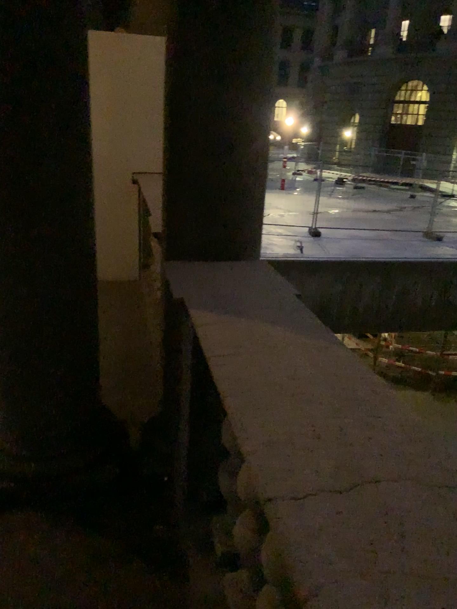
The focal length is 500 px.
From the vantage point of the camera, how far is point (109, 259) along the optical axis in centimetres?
462

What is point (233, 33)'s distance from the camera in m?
1.68

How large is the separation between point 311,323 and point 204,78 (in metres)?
0.96

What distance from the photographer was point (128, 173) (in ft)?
14.5

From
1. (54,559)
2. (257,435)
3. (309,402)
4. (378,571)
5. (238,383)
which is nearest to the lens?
(378,571)

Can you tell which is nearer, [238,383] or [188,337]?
[238,383]

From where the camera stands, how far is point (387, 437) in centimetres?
84

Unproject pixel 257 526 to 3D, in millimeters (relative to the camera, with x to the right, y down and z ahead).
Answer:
(69, 532, 1177)

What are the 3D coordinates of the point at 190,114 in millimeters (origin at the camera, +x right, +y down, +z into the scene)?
(-131, -646, 1775)

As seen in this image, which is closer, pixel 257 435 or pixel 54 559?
pixel 257 435

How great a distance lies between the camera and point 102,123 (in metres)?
4.31

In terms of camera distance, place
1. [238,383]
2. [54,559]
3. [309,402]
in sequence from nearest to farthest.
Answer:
[309,402] < [238,383] < [54,559]

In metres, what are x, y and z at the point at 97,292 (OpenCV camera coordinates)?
(-1.12, -0.04, 4.34)

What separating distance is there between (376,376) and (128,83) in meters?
3.87

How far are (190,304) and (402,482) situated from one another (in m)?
0.79

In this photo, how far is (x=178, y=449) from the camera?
6.80ft

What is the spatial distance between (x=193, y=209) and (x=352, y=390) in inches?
43.1

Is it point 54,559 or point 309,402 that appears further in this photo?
point 54,559

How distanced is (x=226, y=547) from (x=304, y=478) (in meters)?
0.82

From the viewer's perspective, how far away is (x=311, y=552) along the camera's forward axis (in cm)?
61

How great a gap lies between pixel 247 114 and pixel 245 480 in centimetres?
123

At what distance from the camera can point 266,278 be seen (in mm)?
1691

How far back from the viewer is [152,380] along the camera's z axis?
2.99m
